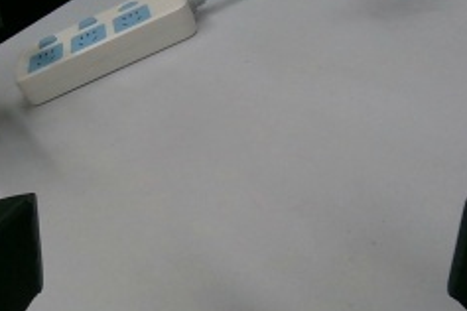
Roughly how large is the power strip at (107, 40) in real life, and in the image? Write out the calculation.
Actual span: about 15.8 cm
Edges: (18, 81), (189, 4)
Span in pixels = sqrt((189 - 18)^2 + (81 - 4)^2) = 188 px
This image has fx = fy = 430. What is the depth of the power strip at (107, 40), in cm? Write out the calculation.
Depth = focal length * actual span / span in pixels = 430 * 15.8 / 188 = 36.1 cm
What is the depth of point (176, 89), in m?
0.32
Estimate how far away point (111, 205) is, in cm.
26.2
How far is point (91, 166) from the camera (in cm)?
29.6
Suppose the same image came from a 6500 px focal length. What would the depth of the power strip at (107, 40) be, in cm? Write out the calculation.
Depth = focal length * actual span / span in pixels = 6500 * 15.8 / 188 = 546.3 cm
